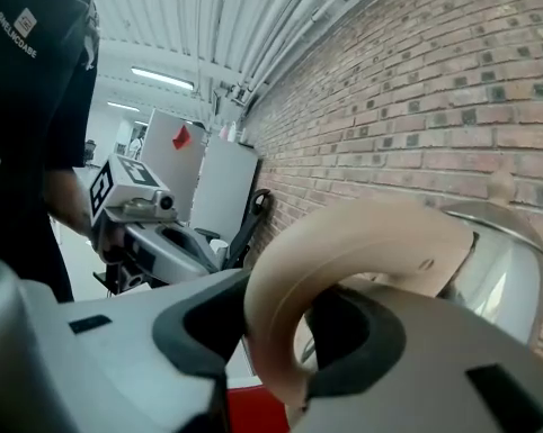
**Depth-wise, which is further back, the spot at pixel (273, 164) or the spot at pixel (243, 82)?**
the spot at pixel (243, 82)

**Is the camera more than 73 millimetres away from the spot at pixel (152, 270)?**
yep

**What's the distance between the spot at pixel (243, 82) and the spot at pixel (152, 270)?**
approx. 2549 millimetres

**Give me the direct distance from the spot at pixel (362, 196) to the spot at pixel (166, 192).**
approx. 565 millimetres

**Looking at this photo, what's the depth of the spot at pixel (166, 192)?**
approx. 205 millimetres

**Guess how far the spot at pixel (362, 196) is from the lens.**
approx. 541 millimetres

